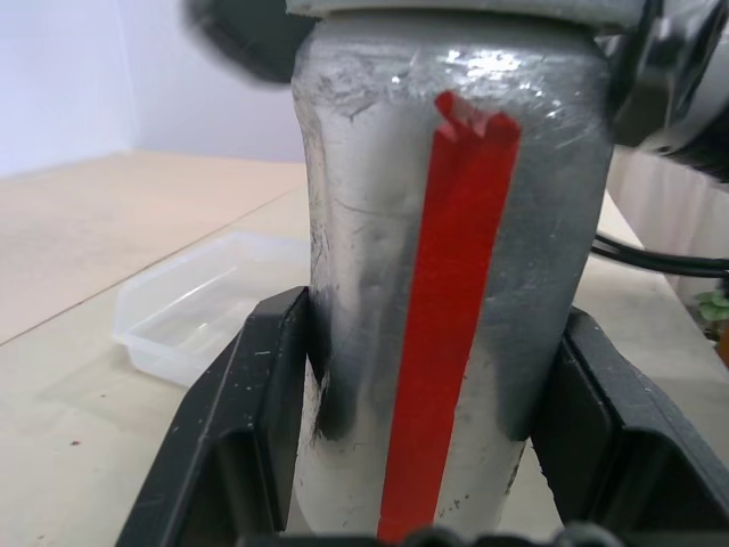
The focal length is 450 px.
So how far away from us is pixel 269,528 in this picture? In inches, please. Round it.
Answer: about 3in
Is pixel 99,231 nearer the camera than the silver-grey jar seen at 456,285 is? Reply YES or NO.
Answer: NO
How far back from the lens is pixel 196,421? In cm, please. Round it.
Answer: about 6cm
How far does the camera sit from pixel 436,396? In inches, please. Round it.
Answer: about 3in
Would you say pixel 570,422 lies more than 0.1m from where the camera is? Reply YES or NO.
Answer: NO
